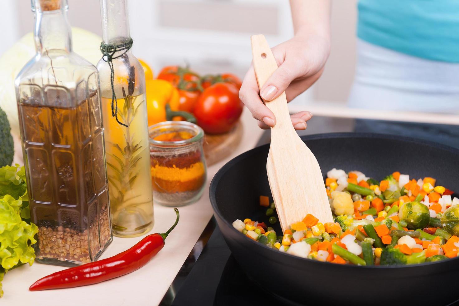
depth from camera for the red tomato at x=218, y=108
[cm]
About 102.8 centimetres from the camera.

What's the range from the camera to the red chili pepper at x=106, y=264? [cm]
72.4 centimetres, roughly.

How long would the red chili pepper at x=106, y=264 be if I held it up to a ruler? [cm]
16.4 centimetres.

